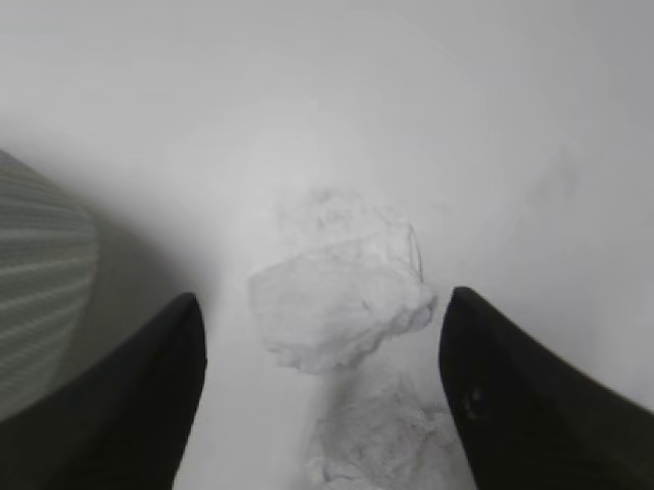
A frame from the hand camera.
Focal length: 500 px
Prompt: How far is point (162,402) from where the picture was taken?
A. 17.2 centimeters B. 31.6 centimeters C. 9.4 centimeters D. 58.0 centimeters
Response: C.

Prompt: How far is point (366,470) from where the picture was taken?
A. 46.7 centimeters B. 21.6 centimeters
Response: B.

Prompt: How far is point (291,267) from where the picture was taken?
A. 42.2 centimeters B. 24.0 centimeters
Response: B.

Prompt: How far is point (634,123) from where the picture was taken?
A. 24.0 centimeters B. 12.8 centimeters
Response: A.

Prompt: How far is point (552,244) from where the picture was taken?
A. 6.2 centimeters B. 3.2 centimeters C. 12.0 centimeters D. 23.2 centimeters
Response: D.

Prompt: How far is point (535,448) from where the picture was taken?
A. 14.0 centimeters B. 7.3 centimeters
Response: B.

